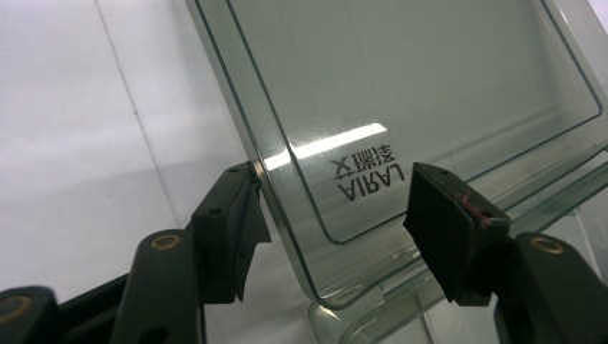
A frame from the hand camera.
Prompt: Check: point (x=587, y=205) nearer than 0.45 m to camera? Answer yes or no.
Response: yes

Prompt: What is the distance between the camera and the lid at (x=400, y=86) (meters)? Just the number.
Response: 0.138

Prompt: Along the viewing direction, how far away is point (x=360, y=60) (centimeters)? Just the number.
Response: 13.2

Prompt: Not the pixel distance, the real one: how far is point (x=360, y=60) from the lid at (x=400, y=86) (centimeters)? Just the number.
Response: 2.2

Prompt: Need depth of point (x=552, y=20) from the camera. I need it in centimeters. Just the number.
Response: 19.0

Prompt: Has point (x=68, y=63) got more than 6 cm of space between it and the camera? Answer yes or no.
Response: yes

